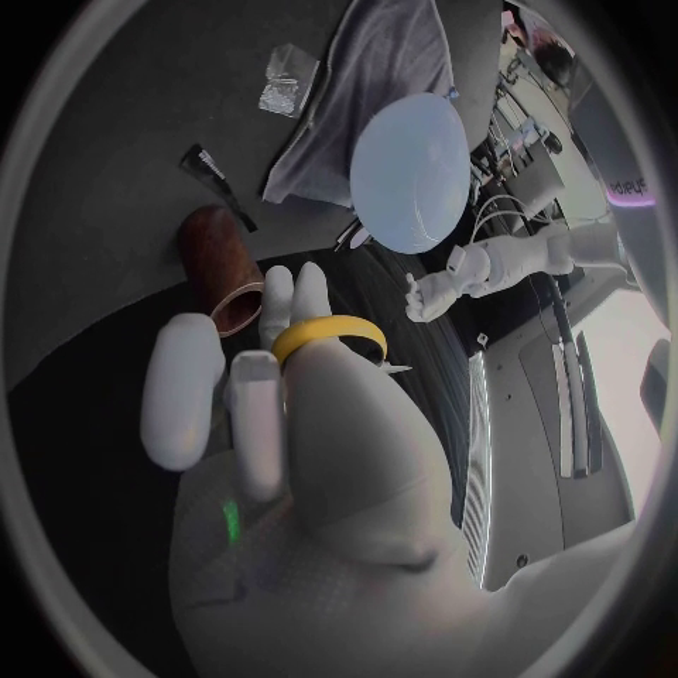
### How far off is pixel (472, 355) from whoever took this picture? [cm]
239.5 cm

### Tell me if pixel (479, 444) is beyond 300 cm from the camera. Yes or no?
no

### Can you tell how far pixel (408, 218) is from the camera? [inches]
8.1 in

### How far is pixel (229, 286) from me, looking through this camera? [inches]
6.5 in

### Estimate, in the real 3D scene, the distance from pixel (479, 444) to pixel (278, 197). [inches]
83.8 in

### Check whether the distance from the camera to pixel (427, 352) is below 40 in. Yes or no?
no

